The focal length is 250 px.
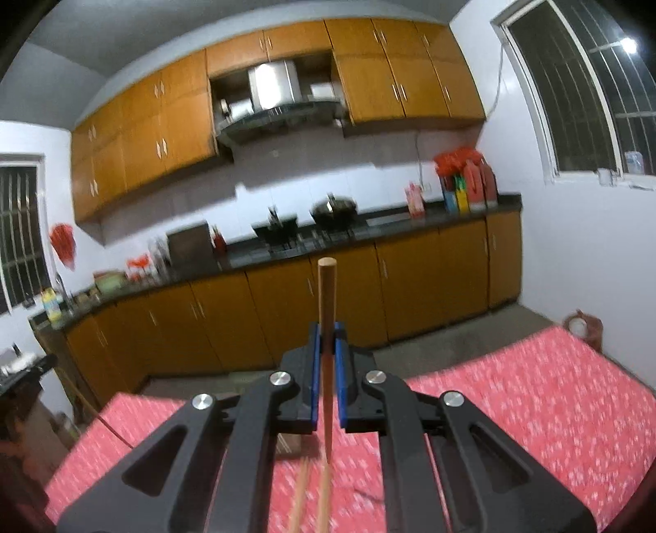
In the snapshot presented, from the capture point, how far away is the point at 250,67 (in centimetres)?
131.3

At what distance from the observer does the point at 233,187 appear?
6.034 feet

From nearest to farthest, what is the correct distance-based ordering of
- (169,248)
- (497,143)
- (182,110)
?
(182,110) < (497,143) < (169,248)

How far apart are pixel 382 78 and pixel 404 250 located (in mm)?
1221

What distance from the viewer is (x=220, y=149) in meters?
1.508

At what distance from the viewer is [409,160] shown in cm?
186.7

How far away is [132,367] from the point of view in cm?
139.8

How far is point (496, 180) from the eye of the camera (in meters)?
1.619

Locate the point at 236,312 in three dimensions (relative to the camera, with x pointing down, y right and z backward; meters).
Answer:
(0.274, -0.553, -1.459)

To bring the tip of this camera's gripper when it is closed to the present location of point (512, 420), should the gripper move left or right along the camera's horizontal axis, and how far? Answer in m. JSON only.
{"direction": "right", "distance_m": 0.306}

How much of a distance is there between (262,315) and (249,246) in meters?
0.660

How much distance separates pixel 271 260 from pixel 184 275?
2.082 ft

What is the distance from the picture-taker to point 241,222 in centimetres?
189.8

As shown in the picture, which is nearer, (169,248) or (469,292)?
(469,292)

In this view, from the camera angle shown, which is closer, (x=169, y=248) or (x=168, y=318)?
(x=168, y=318)

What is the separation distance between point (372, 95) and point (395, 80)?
0.777 feet

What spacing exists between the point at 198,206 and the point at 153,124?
80.6 cm

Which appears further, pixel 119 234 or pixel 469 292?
pixel 119 234

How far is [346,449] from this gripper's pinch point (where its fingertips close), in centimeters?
32.6

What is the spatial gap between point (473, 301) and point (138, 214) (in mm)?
2885

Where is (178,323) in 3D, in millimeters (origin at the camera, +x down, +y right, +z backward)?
(375, -997, -1453)

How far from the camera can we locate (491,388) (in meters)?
0.361

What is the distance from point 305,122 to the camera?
160.6 centimetres

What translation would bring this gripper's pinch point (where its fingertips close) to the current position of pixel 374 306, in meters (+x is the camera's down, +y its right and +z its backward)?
(0.205, 0.286, -1.384)

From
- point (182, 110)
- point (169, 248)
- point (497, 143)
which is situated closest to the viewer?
point (182, 110)

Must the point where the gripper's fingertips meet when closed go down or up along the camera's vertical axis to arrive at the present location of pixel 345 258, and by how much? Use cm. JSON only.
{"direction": "up", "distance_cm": 8.5}

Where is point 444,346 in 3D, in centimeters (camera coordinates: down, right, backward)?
(51.0, 75.3, -144.2)
